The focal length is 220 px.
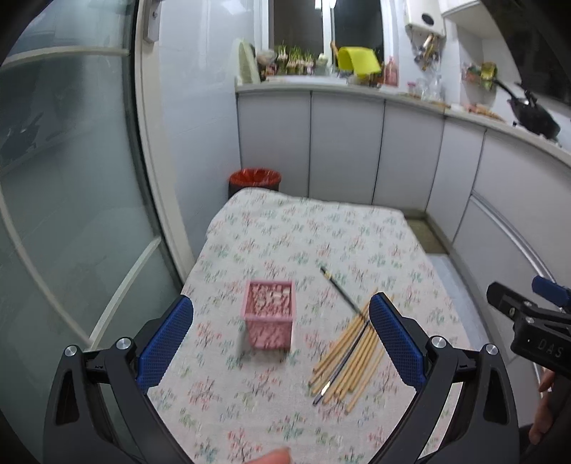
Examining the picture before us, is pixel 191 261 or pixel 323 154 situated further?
pixel 323 154

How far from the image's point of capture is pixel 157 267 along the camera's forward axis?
1.266 ft

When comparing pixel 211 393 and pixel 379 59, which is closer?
pixel 211 393

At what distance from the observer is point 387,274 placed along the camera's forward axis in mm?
479

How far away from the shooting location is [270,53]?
4.025 feet

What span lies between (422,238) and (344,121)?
80.8 cm

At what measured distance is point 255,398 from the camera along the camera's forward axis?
10.34 inches

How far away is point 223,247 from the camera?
1.812ft

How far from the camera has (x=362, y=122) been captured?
100.5 centimetres

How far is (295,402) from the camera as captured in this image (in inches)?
10.13

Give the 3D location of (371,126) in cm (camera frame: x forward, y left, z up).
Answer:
(100.8, -48.3, 59.0)

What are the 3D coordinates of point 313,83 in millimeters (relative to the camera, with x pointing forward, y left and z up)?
(916, -161, 773)

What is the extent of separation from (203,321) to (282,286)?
0.176m

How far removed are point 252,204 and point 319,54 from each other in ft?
4.820

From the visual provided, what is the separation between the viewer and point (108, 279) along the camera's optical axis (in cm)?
25.3

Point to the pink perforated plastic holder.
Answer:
(270, 314)

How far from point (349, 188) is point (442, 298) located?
938 millimetres

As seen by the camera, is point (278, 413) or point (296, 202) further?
point (296, 202)
